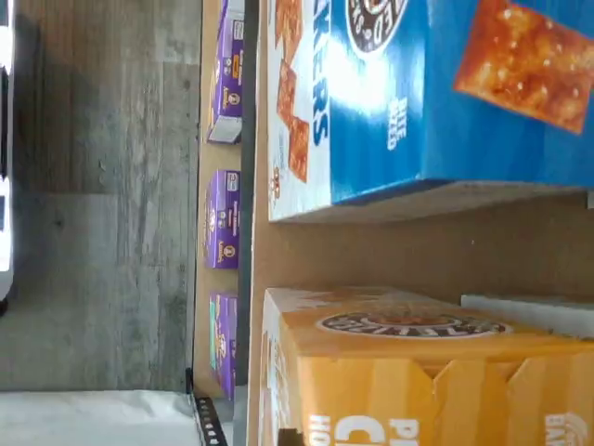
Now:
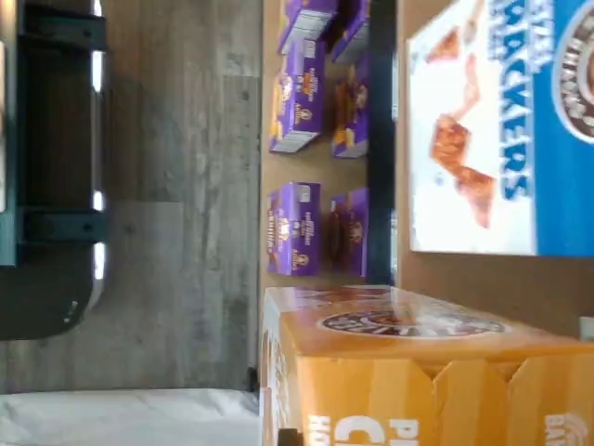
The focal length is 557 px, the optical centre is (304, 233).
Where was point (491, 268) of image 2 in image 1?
[361, 243]
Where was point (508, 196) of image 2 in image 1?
[316, 141]
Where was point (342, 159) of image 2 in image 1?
hidden
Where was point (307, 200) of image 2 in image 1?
[234, 188]
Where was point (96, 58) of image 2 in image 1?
[0, 34]
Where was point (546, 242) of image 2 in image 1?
[338, 188]
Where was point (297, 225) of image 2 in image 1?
[223, 215]
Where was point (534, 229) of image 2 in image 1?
[331, 174]
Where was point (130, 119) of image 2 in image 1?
[62, 107]
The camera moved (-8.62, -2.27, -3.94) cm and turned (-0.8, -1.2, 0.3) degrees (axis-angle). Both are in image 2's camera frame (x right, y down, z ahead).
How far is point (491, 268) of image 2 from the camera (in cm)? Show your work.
Match in image 1: (361, 243)
Lens distortion: small
Without the rotation = (361, 243) rotated by (0.8, 1.2, -0.3) degrees = (373, 235)
Parallax in x = 373 - 491 = -118 px
Pixels from centre = 373 - 304 = 69 px
Depth = (focal length * move right - pixels from centre * move ahead) / parallax = (557 * (-8.62) - 69 * (-3.94)) / (-118) = (-4801.34 - (-271.86)) / (-118) = -4529.48 / (-118) = 38.4 cm
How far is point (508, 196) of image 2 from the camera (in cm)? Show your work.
Match in image 1: (316, 141)
Lens distortion: small
Without the rotation = (316, 141) rotated by (0.8, 1.2, -0.3) degrees = (327, 133)
Parallax in x = 327 - 508 = -181 px
Pixels from centre = 327 - 304 = 23 px
Depth = (focal length * move right - pixels from centre * move ahead) / parallax = (557 * (-8.62) - 23 * (-3.94)) / (-181) = (-4801.34 - (-90.62)) / (-181) = -4710.72 / (-181) = 26.0 cm
